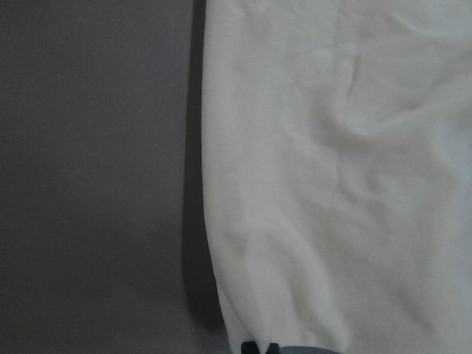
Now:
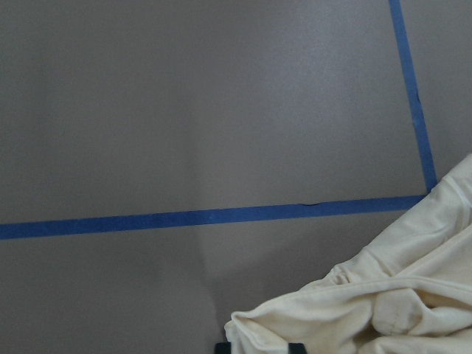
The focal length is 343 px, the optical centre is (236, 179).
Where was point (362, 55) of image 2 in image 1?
out of view
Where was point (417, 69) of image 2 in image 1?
out of view
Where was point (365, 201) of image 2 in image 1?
out of view
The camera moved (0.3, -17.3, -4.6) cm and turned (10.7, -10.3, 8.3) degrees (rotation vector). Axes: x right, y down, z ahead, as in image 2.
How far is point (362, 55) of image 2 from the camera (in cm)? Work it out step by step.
Match in image 1: out of view, so can't triangulate
Estimated depth: about 27.3 cm
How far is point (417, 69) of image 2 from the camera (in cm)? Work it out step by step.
Match in image 1: out of view, so can't triangulate
Estimated depth: about 27.6 cm
